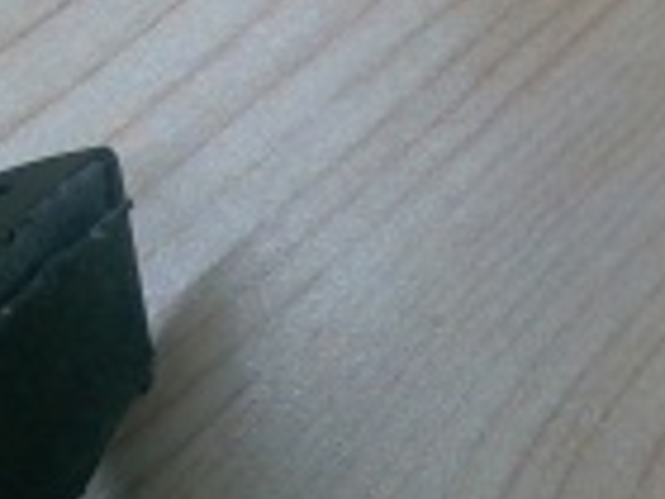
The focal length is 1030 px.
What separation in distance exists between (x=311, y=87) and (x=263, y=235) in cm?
1.7

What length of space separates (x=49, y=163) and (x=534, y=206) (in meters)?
0.04

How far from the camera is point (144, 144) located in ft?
0.38

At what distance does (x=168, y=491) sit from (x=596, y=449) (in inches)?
1.56

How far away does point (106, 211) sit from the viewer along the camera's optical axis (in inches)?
3.51

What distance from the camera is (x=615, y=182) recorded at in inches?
4.05

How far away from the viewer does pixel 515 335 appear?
0.10 m

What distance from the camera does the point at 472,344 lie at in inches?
3.95

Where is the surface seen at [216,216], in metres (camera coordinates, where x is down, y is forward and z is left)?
(-0.004, 0.111, 0.011)

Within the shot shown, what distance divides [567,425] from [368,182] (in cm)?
3.3

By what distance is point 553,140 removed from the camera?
0.11 meters

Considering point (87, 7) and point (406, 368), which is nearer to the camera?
point (406, 368)

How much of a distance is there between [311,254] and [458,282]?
0.050ft

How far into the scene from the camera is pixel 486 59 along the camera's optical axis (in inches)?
4.38

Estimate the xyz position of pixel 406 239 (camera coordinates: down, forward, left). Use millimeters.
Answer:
(-1, 106, -8)

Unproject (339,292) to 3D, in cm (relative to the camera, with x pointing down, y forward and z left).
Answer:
(0.4, 10.5, -0.1)

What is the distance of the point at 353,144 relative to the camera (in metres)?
0.11

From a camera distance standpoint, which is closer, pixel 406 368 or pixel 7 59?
pixel 406 368

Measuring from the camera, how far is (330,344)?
103 mm

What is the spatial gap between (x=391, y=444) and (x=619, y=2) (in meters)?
0.05
